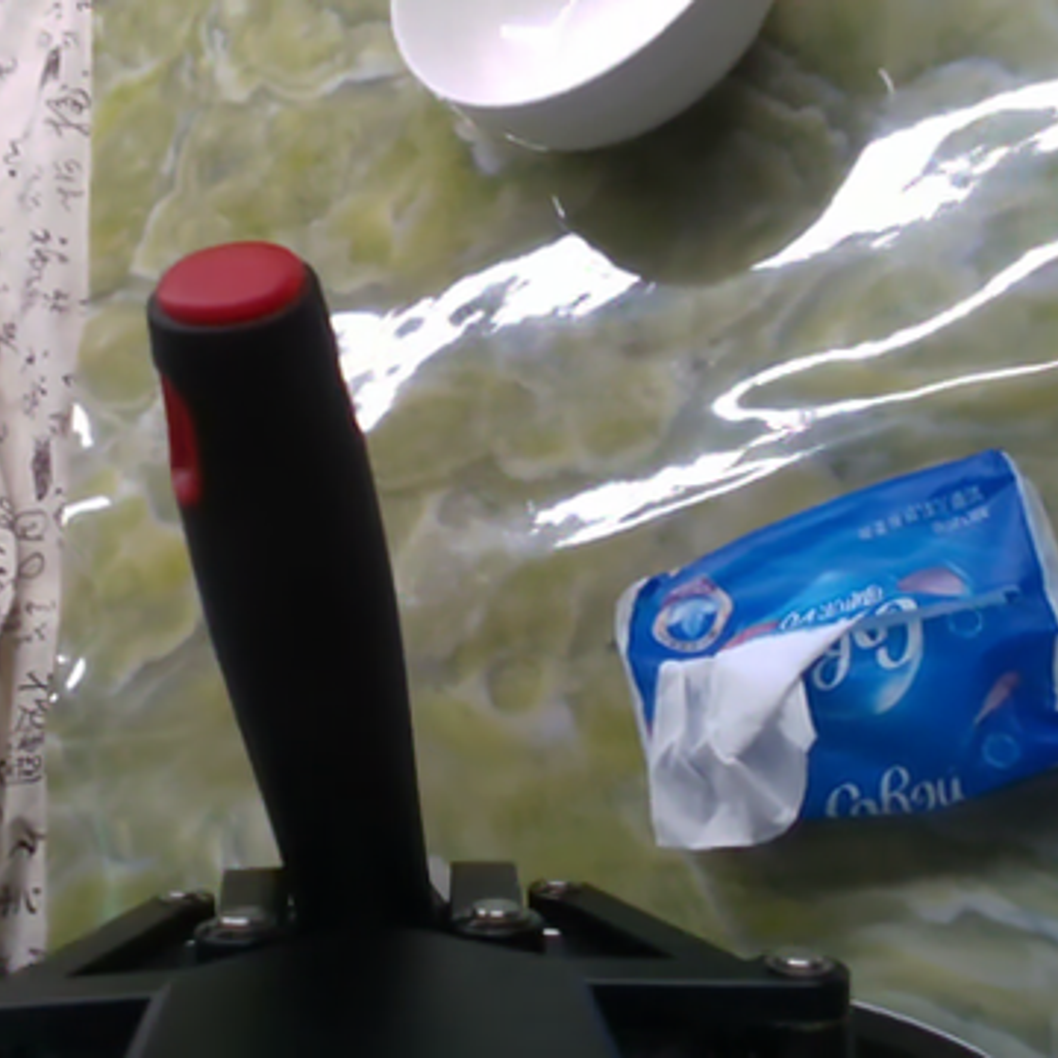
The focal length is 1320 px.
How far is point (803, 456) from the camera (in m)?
0.511
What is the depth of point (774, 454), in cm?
51.8
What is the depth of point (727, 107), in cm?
58.4
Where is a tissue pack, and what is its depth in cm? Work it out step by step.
Position in the image: (862, 662)
Edges: (801, 516), (899, 812)
Size in the image = √((899 − 801)² + (812 − 516)²) = 312 px
Physical size ≈ 10.4 cm
Depth = focal length × physical size / size in the image = 1320 × 10.4 / 312 = 44.0 cm
